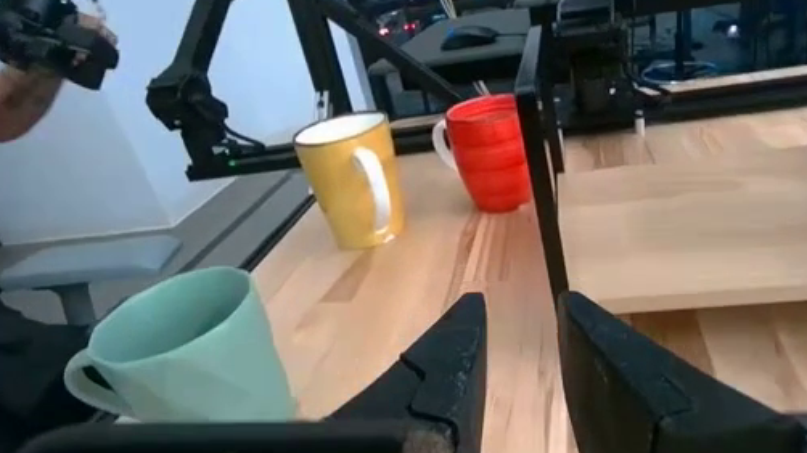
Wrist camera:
**left/right distance from the fingertips to the yellow mug
Round it.**
left: 5 in

**How far away from the viewer does the yellow mug sit? Round it.**
about 18 in

